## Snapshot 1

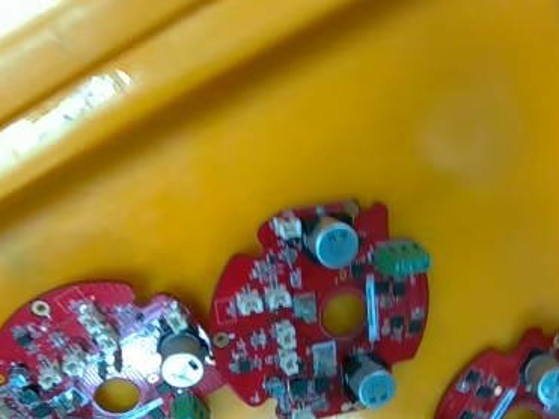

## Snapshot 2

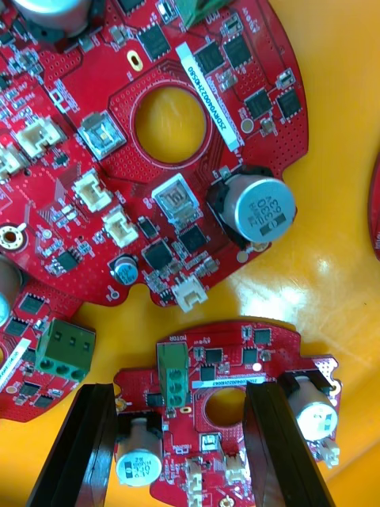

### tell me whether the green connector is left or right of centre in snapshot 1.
right

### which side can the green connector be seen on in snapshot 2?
left

